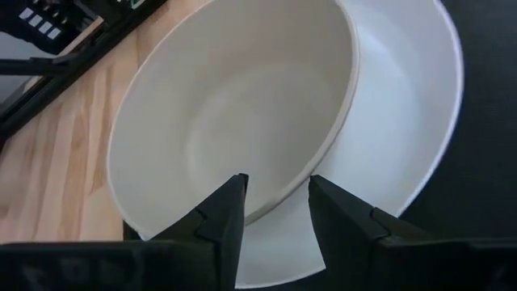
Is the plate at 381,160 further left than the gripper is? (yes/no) no
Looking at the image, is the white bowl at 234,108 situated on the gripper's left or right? left
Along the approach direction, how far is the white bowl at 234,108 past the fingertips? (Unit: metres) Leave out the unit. 0.127
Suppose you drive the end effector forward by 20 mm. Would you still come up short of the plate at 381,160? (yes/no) yes
